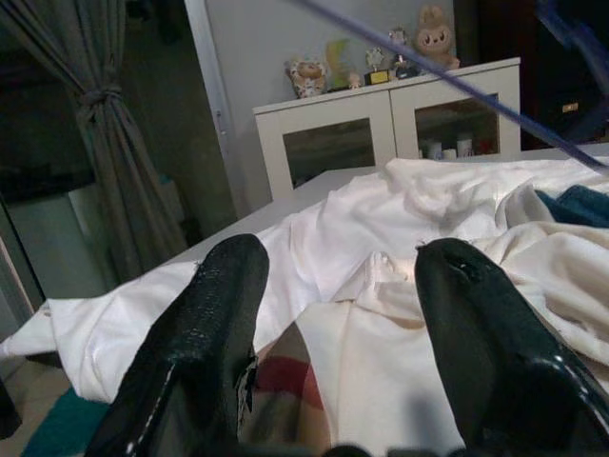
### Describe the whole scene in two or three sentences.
Two black gripper fingers reach over a pile of crumpled fabric, mostly white and cream, on a grey surface in a dim room. Behind it stands a white cabinet with dark door panels and small figurines on top. A grey curtain is tied back on the left.

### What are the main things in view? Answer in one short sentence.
Two black gripper fingers, crumpled white and cream cloth, a white cabinet, small figurines and a grey curtain are in view.

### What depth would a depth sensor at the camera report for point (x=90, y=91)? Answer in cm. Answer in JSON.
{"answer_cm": 117.2}

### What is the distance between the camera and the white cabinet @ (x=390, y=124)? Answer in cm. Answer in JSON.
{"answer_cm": 105.1}

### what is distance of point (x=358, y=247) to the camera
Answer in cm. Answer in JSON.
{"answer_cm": 41.1}

